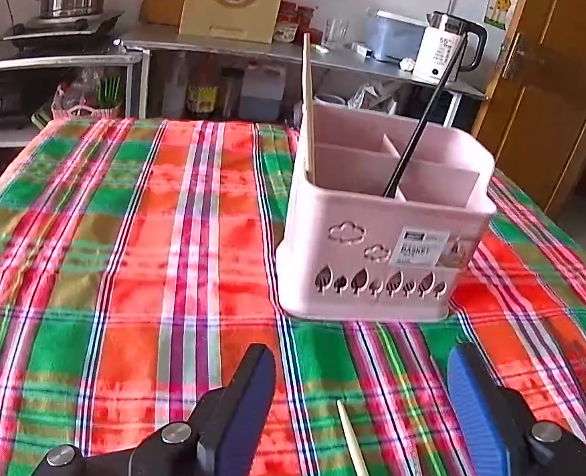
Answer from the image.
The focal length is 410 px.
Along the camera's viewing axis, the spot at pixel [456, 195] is 314 mm out.
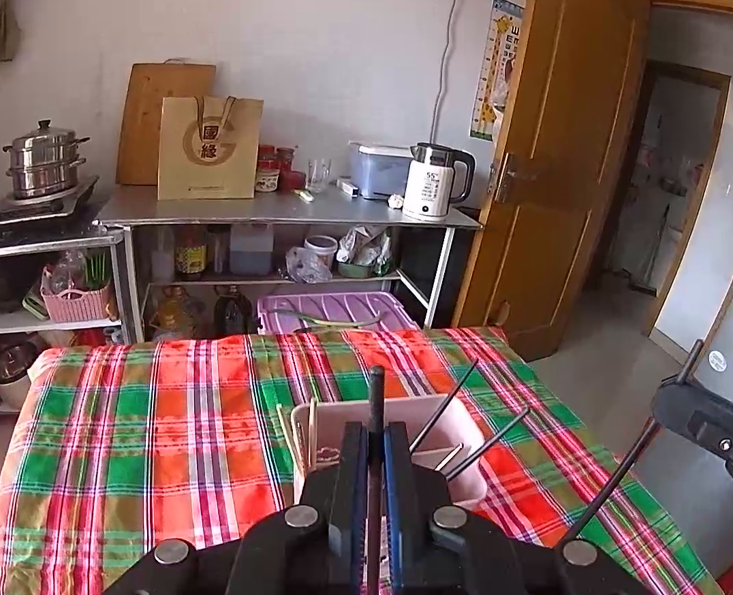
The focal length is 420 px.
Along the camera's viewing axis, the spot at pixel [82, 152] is 1187 mm out.
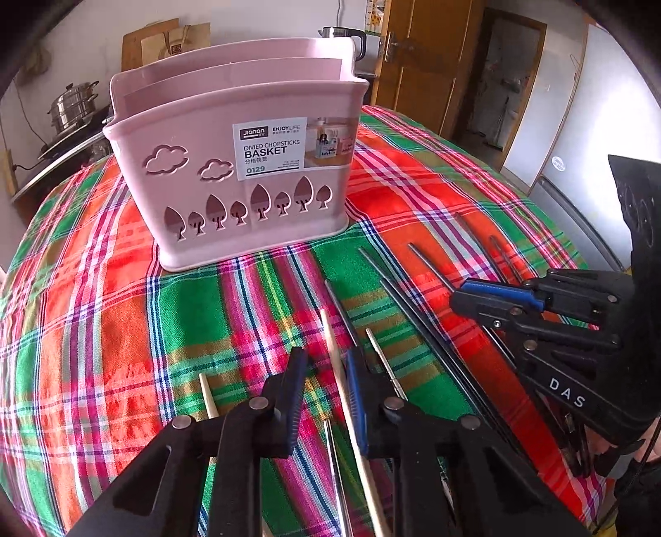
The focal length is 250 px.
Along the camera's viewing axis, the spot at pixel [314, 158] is 132 mm out.
